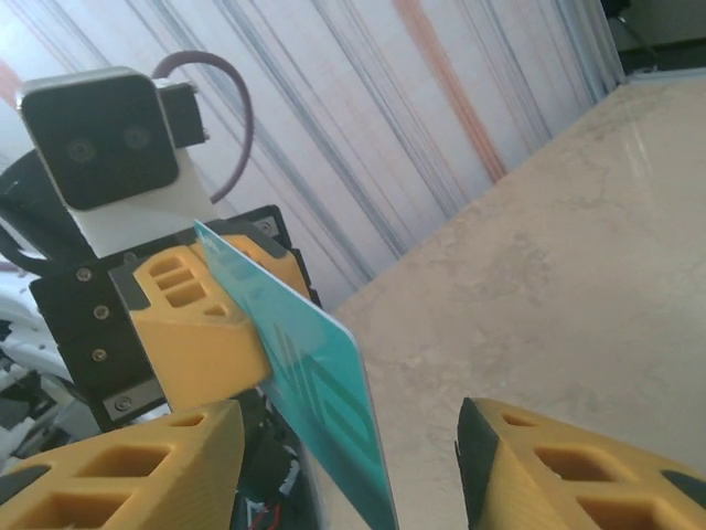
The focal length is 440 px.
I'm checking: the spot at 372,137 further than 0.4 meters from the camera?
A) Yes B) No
A
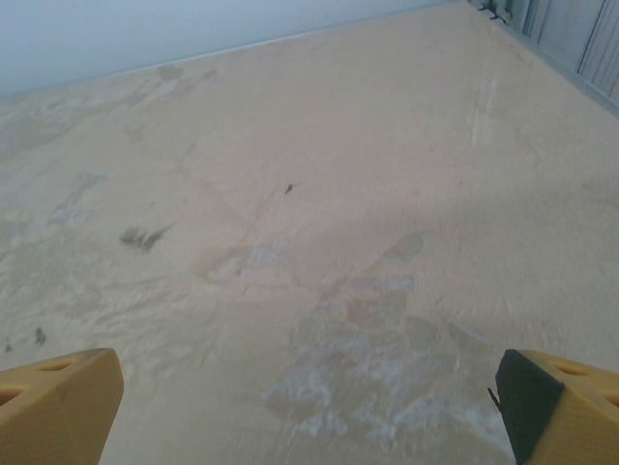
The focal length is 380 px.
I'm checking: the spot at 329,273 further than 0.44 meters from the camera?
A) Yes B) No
B
